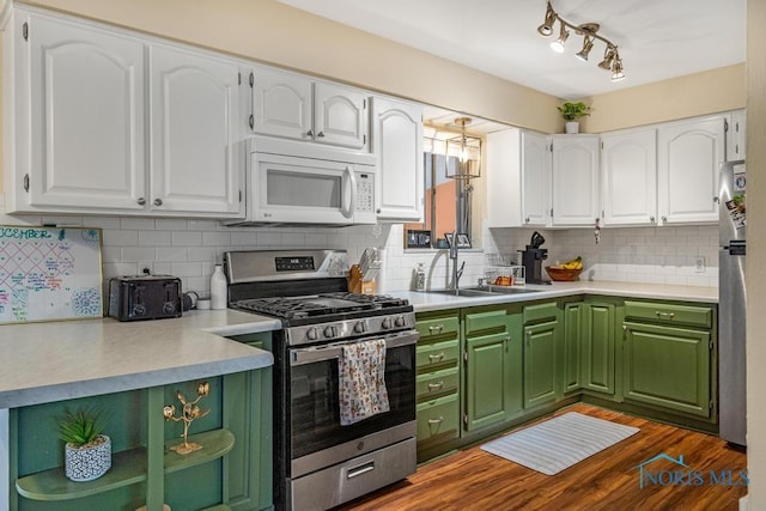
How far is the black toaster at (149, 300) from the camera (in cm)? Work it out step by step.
Edge pixels: (107, 299), (183, 294)
Actual span ≈ 34.7 cm
Apparent span = √((183 − 107)² + (299 − 294)²) = 76 px
Focal length ≈ 530 px
Depth = focal length × actual span ÷ apparent span = 530 × 34.7 ÷ 76 = 242.0 cm
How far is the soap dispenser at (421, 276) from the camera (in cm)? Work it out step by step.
Edge pixels: (420, 262), (420, 290)
Actual span ≈ 20.7 cm
Apparent span = 290 − 262 = 28 px
Depth = focal length × actual span ÷ apparent span = 530 × 20.7 ÷ 28 = 391.8 cm
